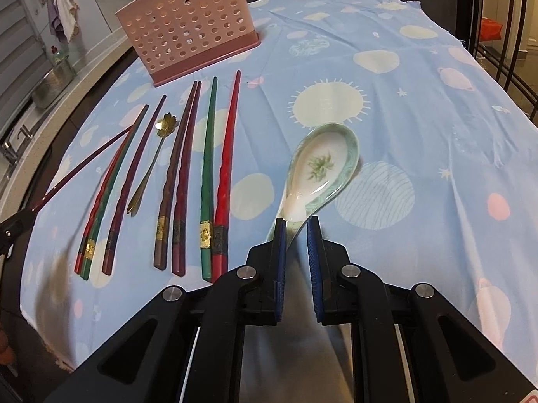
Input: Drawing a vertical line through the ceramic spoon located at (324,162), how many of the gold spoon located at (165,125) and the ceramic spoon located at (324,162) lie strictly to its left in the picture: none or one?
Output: One
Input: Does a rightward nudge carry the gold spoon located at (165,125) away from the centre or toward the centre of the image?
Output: Toward the centre
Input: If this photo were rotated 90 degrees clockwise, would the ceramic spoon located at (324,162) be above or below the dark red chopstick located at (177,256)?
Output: Below
